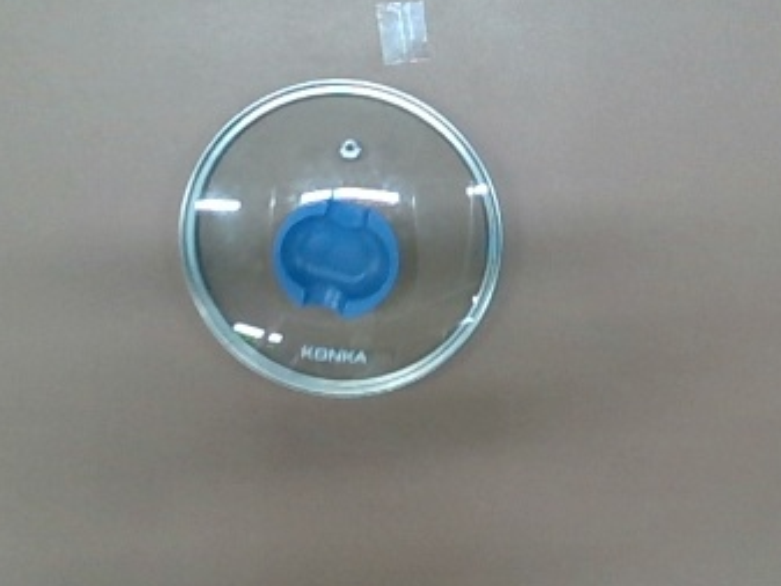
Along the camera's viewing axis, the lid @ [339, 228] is 0.468 m out.
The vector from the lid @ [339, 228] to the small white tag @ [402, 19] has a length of 0.109 m.
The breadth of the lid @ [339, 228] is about 0.169 m.
